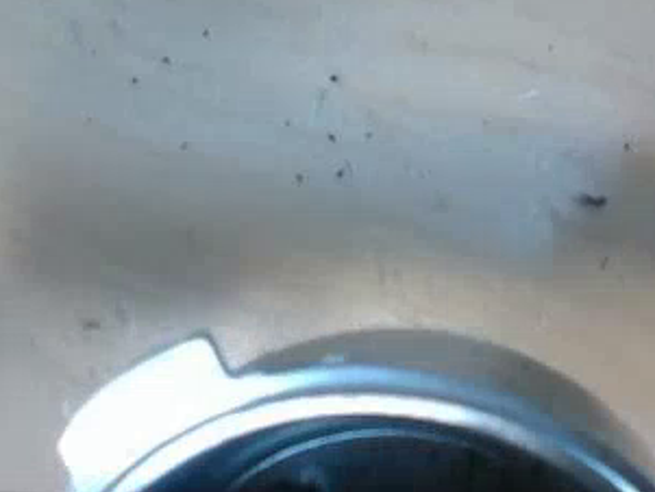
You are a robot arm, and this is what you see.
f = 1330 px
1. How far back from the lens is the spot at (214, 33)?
0.258 m.
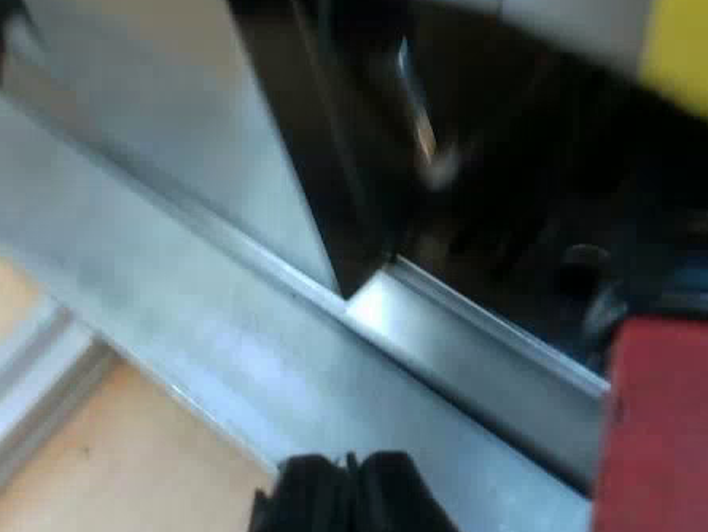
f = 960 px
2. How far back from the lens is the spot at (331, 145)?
0.261 m.
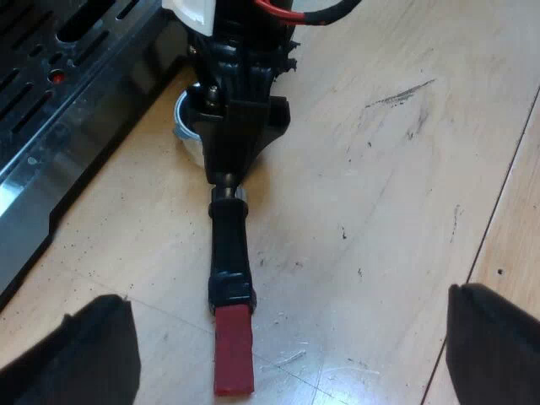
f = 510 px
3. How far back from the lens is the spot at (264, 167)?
0.365 m.
